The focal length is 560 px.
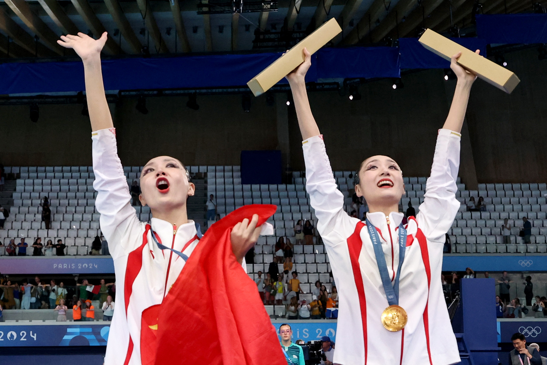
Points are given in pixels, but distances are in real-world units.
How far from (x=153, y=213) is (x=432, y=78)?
21.9 m

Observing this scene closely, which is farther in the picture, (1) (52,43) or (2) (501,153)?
(2) (501,153)

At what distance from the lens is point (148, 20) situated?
1579 centimetres

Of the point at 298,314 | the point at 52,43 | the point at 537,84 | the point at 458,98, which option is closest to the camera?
the point at 458,98

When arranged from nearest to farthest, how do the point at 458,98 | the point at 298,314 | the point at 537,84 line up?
the point at 458,98 < the point at 298,314 < the point at 537,84

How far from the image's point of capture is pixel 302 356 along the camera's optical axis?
731 cm

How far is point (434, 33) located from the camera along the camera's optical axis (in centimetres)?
318

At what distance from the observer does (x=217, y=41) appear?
18969mm

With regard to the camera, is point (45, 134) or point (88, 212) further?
point (45, 134)

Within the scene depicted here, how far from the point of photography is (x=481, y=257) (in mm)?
16453

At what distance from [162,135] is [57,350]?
13.2 m

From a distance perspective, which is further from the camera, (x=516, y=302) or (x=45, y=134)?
(x=45, y=134)

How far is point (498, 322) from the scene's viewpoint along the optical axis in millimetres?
11320

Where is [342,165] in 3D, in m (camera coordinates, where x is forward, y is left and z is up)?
(23.08, -2.85, 0.69)

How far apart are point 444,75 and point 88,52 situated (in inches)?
811

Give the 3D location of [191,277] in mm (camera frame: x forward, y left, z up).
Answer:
(2395, 351, -411)

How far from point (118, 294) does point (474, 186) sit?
20.3 meters

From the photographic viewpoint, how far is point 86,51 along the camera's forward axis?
2.80m

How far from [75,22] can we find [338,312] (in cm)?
1611

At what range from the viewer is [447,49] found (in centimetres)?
313

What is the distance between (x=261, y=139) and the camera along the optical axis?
23484 millimetres

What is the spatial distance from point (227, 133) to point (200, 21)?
6842mm

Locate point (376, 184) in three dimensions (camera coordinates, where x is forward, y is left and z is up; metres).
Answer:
(3.11, -0.58, -0.01)
